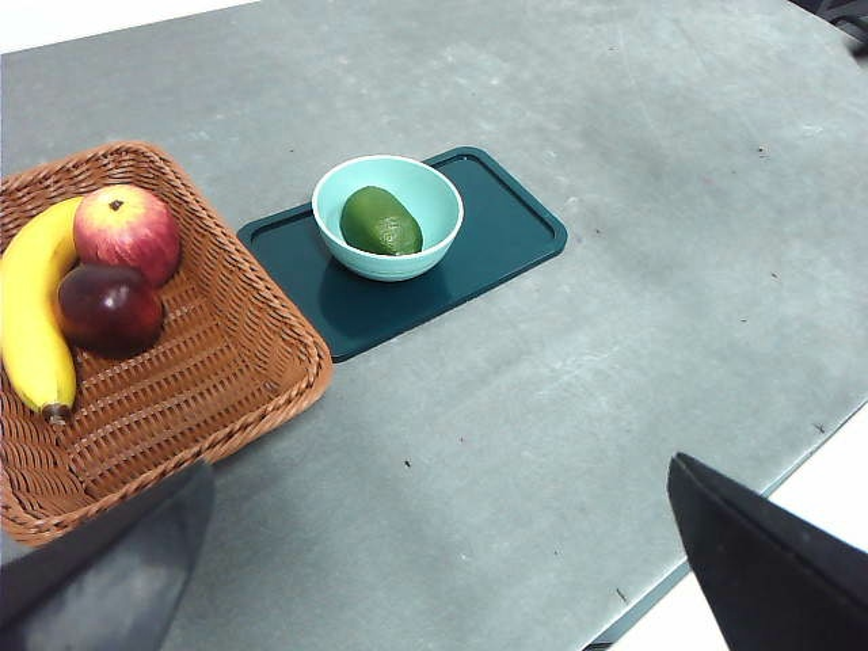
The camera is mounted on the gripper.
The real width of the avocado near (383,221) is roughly 7 cm.
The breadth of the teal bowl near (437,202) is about 12 cm.
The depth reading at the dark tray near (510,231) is 57 cm.
